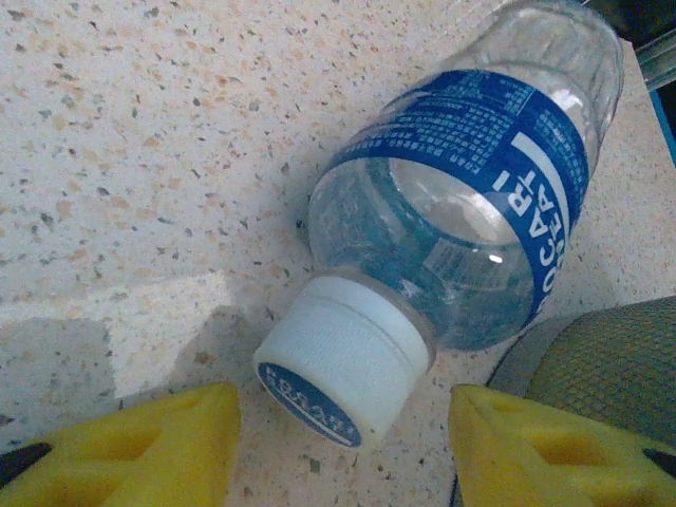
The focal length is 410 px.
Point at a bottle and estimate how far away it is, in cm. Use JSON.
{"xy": [445, 211], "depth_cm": 8.3}
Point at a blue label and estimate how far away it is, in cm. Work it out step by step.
Pixel: (301, 398)
Edge pixels: (259, 364), (360, 445)
Apparent size = √((360 - 259)² + (445 - 364)²) = 129 px
Real size ≈ 2.5 cm
Distance from the camera = focal length · real size / apparent size = 410 · 2.5 / 129 = 7.9 cm
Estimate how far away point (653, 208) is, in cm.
31.5
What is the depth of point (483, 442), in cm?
7.2
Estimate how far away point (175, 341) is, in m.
0.10
